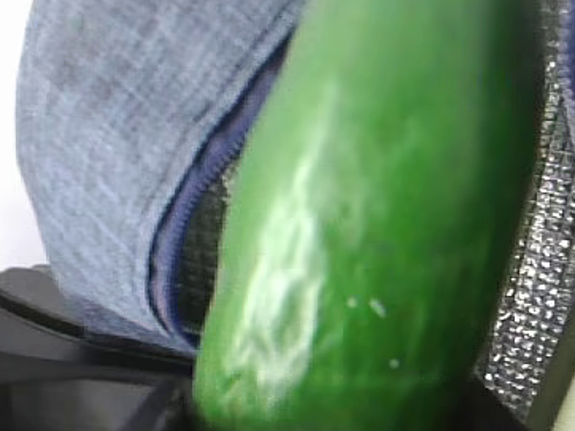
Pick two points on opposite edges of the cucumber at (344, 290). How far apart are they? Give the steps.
True span ≈ 3.5 cm
Endpoints: (217, 260), (487, 325)
Span in pixels = √((487 - 217)² + (325 - 260)²) = 278 px
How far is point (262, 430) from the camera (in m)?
0.096
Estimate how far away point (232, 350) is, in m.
0.096
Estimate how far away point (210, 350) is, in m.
0.101
